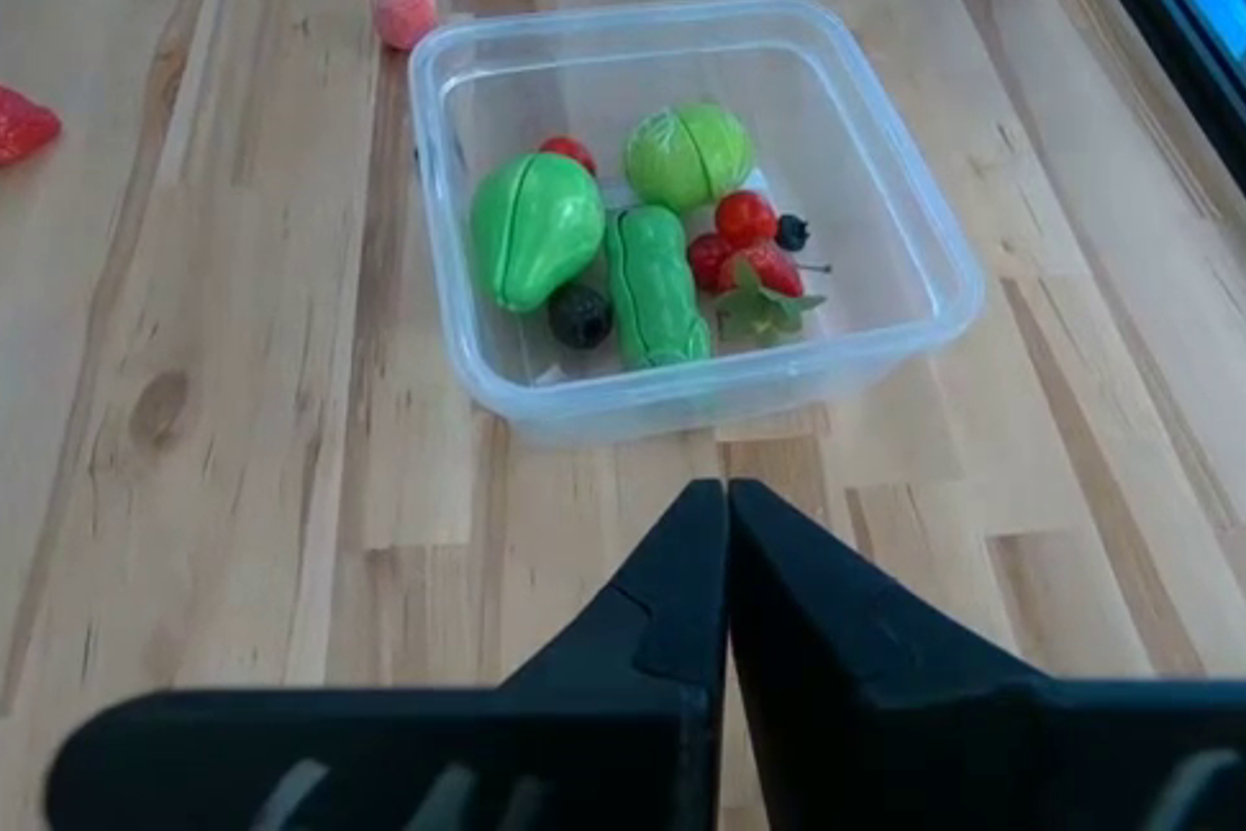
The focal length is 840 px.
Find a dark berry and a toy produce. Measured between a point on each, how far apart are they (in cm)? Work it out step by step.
Dark berry: at (578, 306), depth ≈ 31.5 cm
Toy produce: at (539, 206), depth ≈ 30.2 cm
Offset across the image ≈ 3.8 cm
Depth offset = 31.5 - 30.2 = 1.3 cm
Total distance = √(offset across the image² + depth offset²) = √(3.8² + 1.3²) = 4.0 cm
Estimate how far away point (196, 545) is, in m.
0.272
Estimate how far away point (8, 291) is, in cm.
31.4
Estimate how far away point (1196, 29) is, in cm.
44.9
